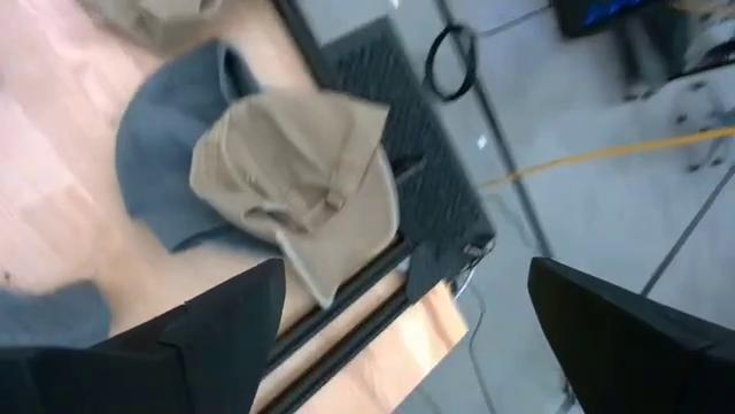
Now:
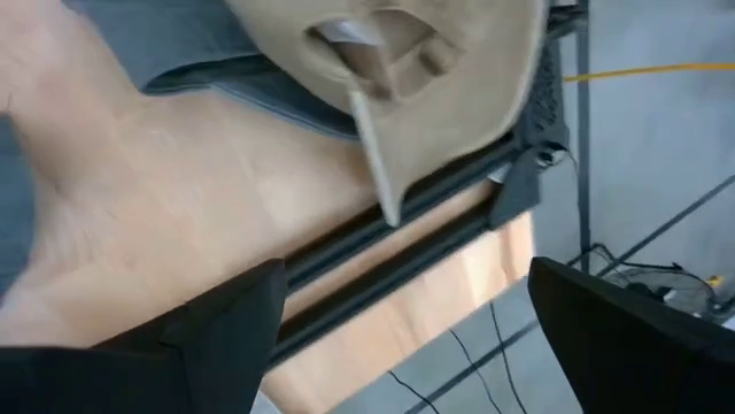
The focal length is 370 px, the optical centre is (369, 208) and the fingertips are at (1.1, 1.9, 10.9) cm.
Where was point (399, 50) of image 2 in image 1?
[311, 203]
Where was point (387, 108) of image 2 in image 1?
[307, 236]
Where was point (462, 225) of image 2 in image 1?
[388, 304]
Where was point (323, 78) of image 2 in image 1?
[259, 231]
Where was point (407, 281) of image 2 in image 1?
[355, 352]
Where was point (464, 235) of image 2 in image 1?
[393, 309]
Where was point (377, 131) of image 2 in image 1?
[299, 253]
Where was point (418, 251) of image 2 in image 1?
[359, 328]
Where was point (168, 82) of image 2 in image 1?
[182, 245]
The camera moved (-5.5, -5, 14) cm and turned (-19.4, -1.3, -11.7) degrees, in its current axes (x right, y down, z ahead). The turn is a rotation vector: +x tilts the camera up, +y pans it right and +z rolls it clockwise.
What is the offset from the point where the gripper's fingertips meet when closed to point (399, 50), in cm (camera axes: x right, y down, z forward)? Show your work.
Same point in image 1: (311, 203)
Lens distortion: small
With the camera's turn undone = (311, 203) rotated by (19.4, 1.3, 11.7) degrees = (332, 61)
Parallax in x = 332 - 399 = -67 px
Pixels from centre = 332 - 369 = -37 px
Depth = (focal length * move right - pixels from centre * move ahead) / parallax = (370 * (-5.5) - (-37) * 14) / (-67) = (-2035 - (-518)) / (-67) = -1517 / (-67) = 22.6 cm
Right of the camera = (x - centre x) * depth / focal length = (399 - 369) * 22.6 / 370 = 1.8 cm
Down from the camera = (y - centre y) * depth / focal length = (50 - 208) * 22.6 / 370 = -9.7 cm
From the fingertips = (right, down, depth) - fingertips = (1.8, -9.7, 22.6) - (1.1, 1.9, 10.9) = (0.7, -11.6, 11.7) cm
Between the fingers? no
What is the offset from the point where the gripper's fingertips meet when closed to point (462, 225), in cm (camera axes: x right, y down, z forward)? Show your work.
Same point in image 1: (388, 304)
Lens distortion: small
With the camera's turn undone = (388, 304) rotated by (19.4, 1.3, 11.7) degrees = (389, 180)
Parallax in x = 389 - 462 = -73 px
Pixels from centre = 389 - 369 = 20 px
Depth = (focal length * move right - pixels from centre * move ahead) / parallax = (370 * (-5.5) - 20 * 14) / (-73) = (-2035 - 280) / (-73) = -2315 / (-73) = 31.7 cm
Right of the camera = (x - centre x) * depth / focal length = (462 - 369) * 31.7 / 370 = 8.0 cm
Down from the camera = (y - centre y) * depth / focal length = (225 - 208) * 31.7 / 370 = 1.5 cm
From the fingertips = (right, down, depth) - fingertips = (8.0, 1.5, 31.7) - (1.1, 1.9, 10.9) = (6.9, -0.4, 20.8) cm
Between the fingers? no
